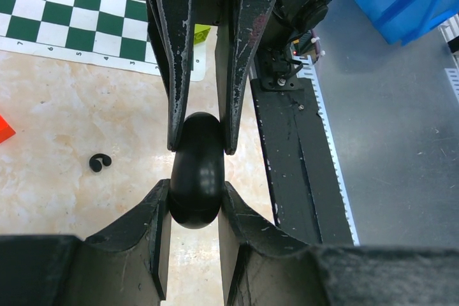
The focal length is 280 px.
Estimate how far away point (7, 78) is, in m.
0.350
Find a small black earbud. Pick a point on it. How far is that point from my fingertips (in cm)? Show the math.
Where the fingertips would meet: at (193, 188), depth ≈ 14.9 cm
Small black earbud: at (94, 162), depth ≈ 34.1 cm
Forward = object depth − fingertip depth = 34.1 − 14.9 = 19.2 cm
Right of the fingertips ≈ -12.3 cm
Down from the fingertips ≈ -0.7 cm
Total distance = √(forward² + right² + down²) = √(19.2² + (-12.3)² + (-0.7)²) = 22.8 cm
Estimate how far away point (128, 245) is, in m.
0.066
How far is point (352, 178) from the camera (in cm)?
43.9
